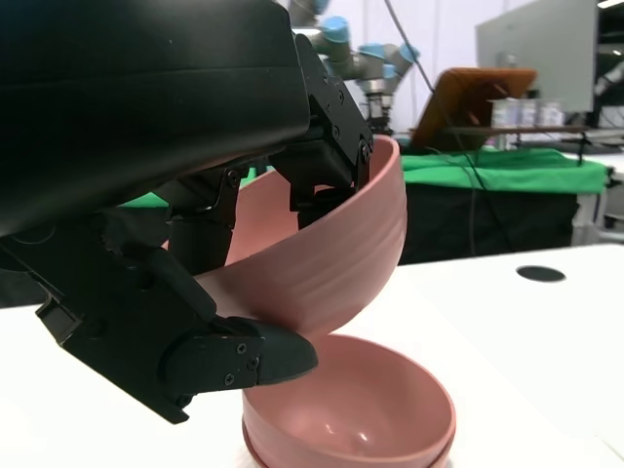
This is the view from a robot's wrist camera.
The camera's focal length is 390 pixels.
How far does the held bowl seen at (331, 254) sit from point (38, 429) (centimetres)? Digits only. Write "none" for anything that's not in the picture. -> 30.1
